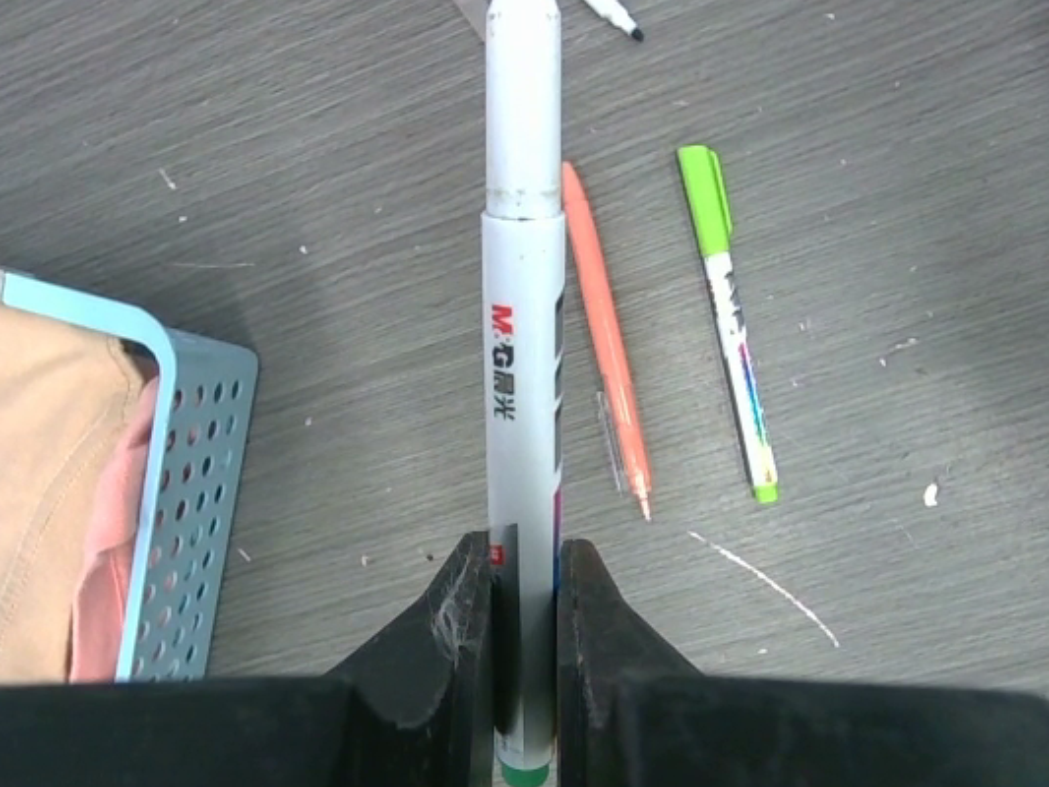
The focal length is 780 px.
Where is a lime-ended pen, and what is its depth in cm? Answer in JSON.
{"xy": [735, 337], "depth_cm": 29.9}
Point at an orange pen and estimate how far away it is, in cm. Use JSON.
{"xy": [605, 337], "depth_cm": 30.5}
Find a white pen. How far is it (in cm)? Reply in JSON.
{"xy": [522, 337], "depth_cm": 10.0}
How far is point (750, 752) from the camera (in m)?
0.033
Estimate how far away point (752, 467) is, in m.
0.306
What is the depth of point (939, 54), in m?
0.283
